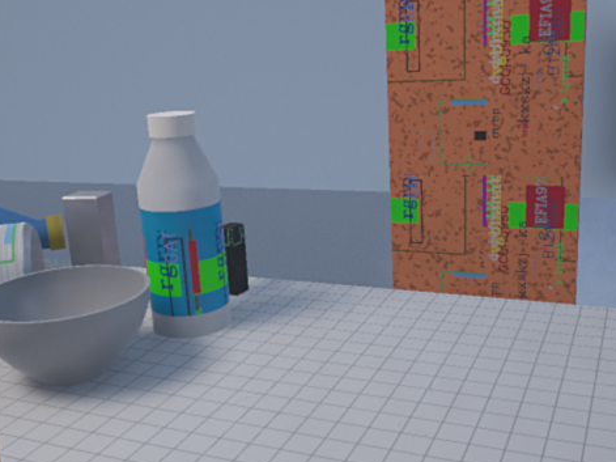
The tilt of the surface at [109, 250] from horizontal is 89°.
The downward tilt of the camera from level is 14°.
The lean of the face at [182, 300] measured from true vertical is 0°.
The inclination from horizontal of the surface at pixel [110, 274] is 82°.
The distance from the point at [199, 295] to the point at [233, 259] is 7.6 cm.
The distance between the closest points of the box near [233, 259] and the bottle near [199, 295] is 3.0 cm.
